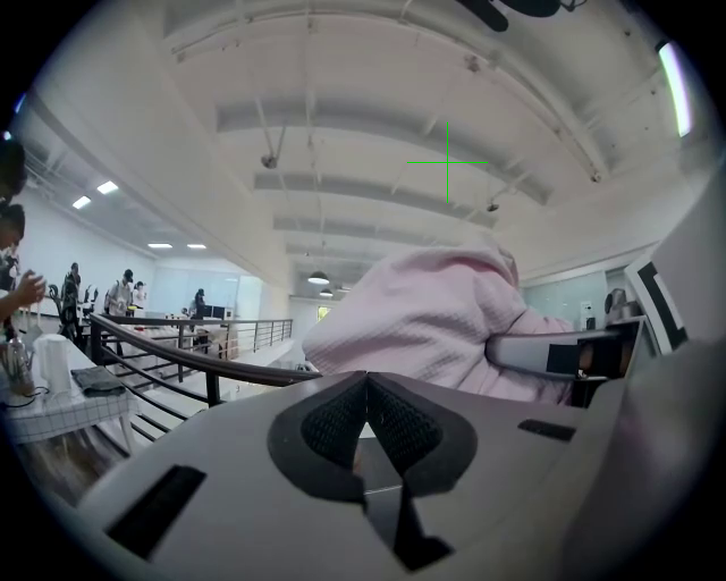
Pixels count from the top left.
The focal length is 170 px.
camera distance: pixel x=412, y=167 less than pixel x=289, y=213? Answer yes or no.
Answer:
yes
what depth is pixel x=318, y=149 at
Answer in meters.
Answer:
2.17 m
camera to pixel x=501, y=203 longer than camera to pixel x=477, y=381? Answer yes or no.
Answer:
yes
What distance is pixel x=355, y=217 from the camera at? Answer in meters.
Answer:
4.09 m
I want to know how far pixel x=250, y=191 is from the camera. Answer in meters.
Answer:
2.68 m
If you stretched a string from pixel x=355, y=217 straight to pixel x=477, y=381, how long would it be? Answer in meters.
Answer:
4.40 m
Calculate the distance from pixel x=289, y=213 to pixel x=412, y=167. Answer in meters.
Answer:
2.99 m
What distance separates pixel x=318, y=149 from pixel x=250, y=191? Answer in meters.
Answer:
1.60 m
